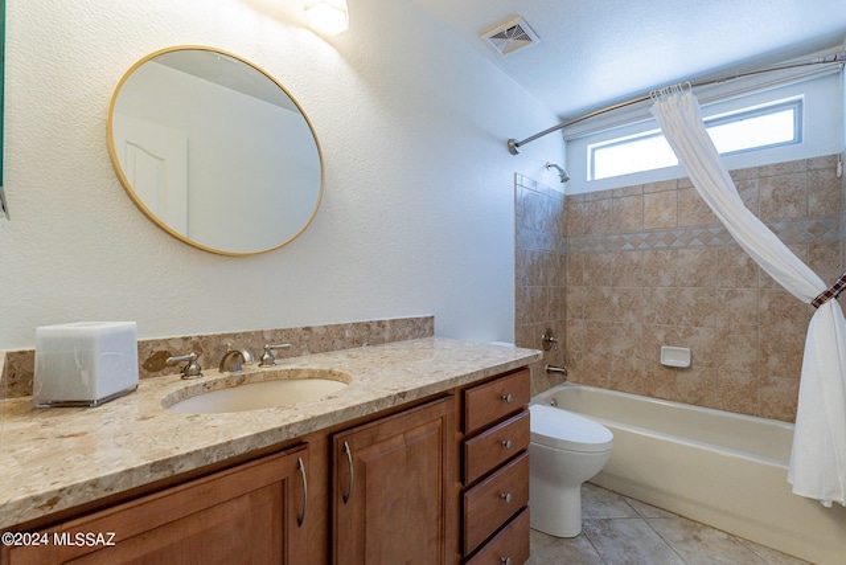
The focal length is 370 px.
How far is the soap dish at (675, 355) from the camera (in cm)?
255.4
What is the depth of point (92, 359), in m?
0.764
